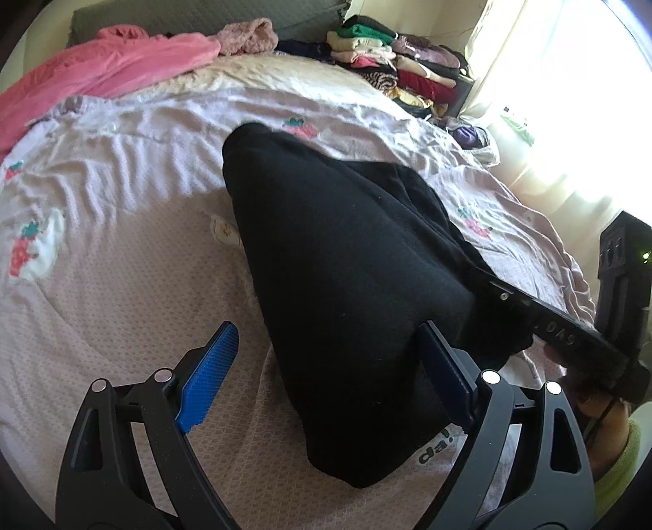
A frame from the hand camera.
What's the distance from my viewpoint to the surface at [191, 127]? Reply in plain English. It's 27 cm away.
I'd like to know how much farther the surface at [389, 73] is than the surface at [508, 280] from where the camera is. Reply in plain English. Close to 96 cm.
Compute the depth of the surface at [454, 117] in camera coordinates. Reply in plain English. Maybe 138 cm.
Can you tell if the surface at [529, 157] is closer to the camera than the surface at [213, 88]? No
